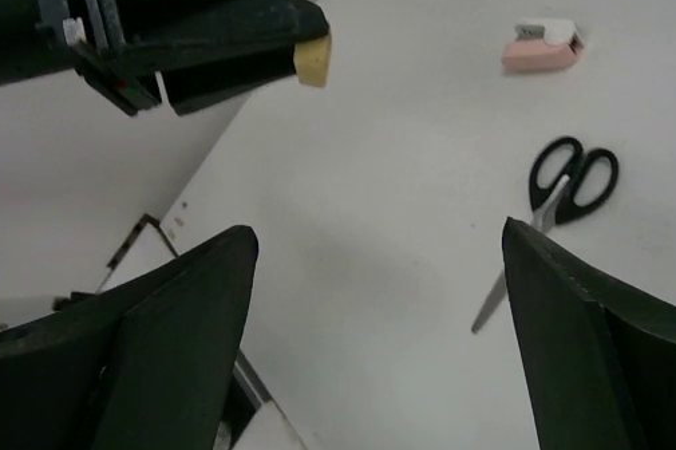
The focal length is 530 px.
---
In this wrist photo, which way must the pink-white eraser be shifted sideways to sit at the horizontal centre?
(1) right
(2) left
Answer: 2
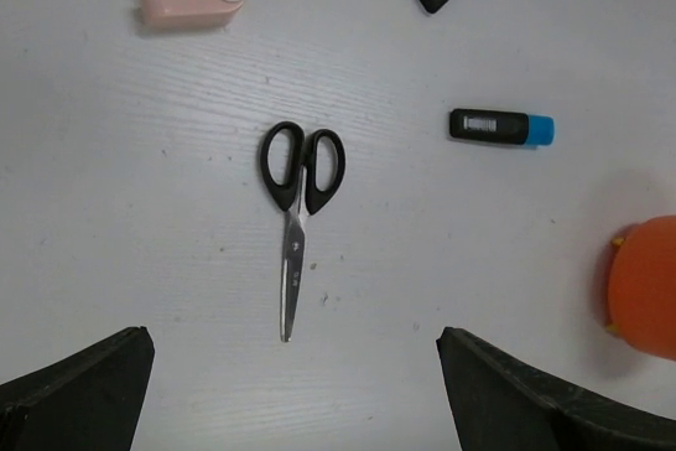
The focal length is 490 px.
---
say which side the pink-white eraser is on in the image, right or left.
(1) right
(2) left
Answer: 2
